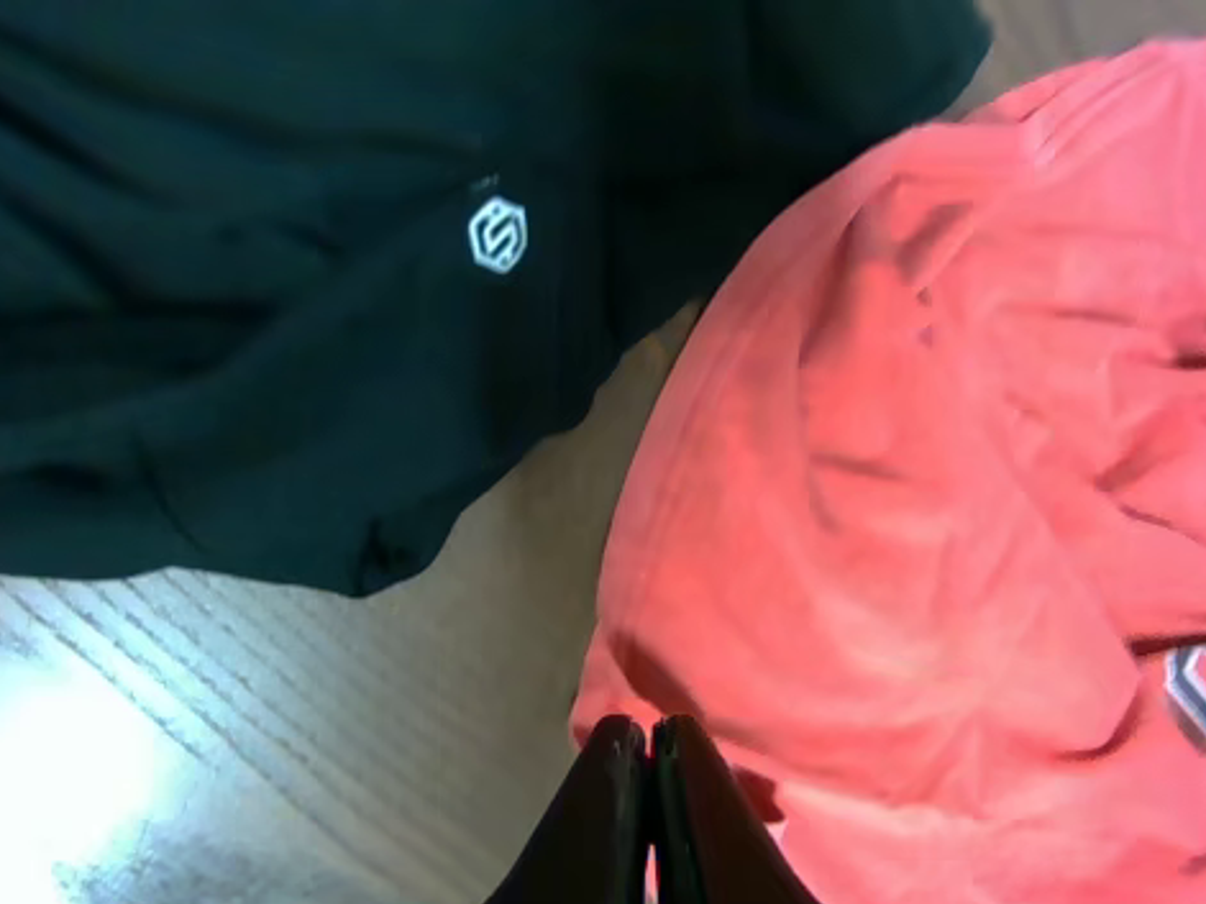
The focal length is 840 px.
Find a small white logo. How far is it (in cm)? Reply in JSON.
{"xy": [500, 231], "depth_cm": 23.1}
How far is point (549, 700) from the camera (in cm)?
26.9
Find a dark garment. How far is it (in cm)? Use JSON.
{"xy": [262, 244], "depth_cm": 22.8}
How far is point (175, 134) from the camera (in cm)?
22.3
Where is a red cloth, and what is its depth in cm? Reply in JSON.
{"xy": [971, 457], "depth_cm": 29.9}
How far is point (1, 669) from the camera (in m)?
0.22
